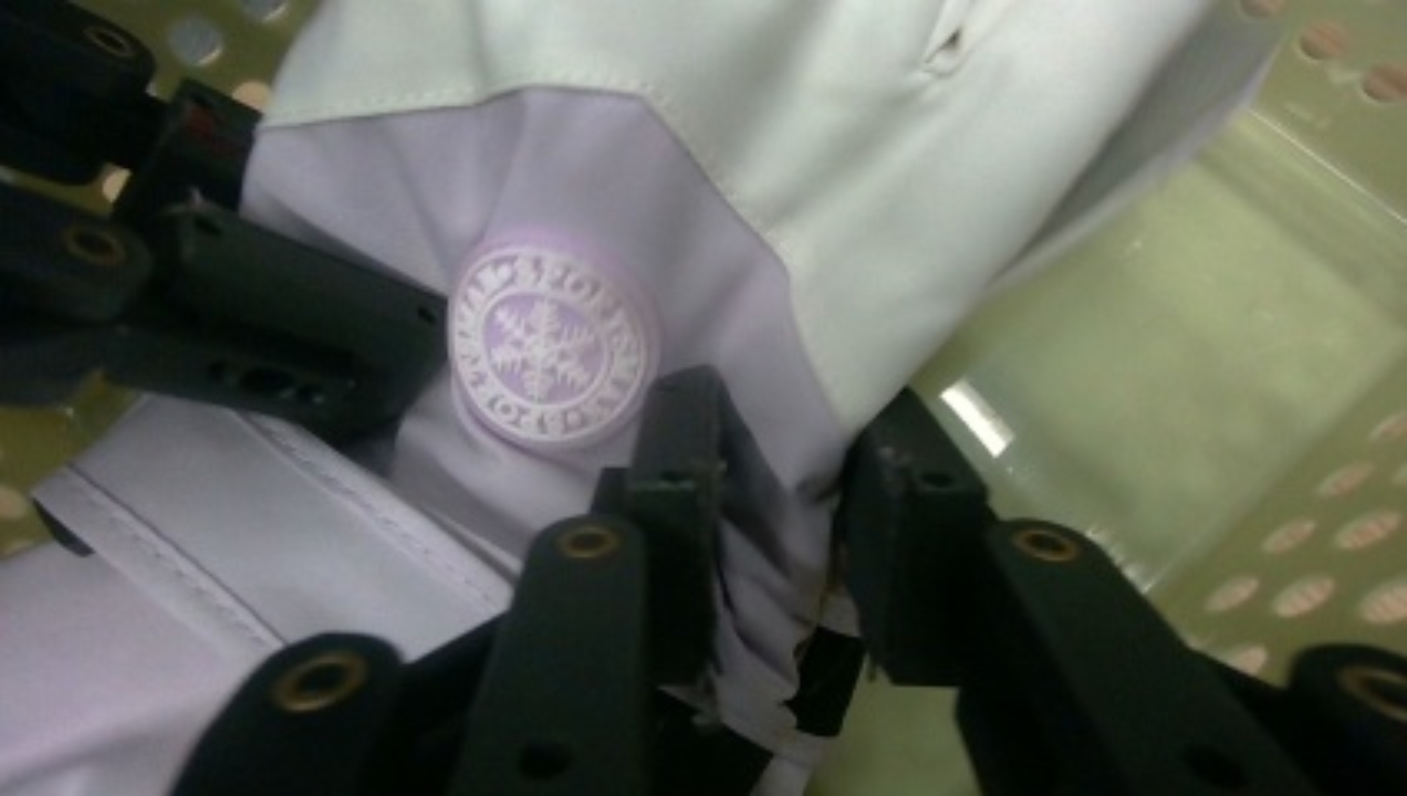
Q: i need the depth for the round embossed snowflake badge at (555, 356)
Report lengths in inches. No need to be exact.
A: 3 in
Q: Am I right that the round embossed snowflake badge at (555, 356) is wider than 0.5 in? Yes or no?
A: Yes
